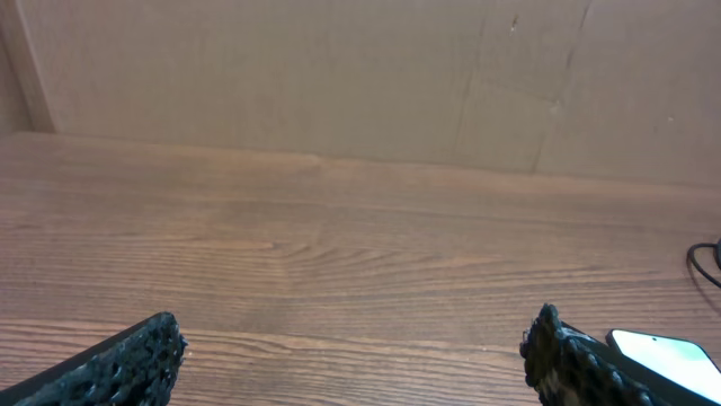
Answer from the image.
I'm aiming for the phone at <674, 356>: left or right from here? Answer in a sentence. To bring the tool in line with the phone at <674, 356>, nudge it right.
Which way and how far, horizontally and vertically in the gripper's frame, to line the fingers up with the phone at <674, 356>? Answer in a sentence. To center the phone at <674, 356> on the tool axis, the gripper moves 26.0 cm right and 17.5 cm down.
